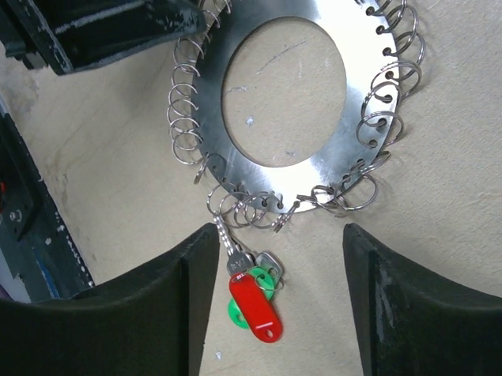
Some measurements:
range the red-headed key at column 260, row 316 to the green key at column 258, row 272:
0.028 m.
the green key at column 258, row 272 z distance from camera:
0.211 m.
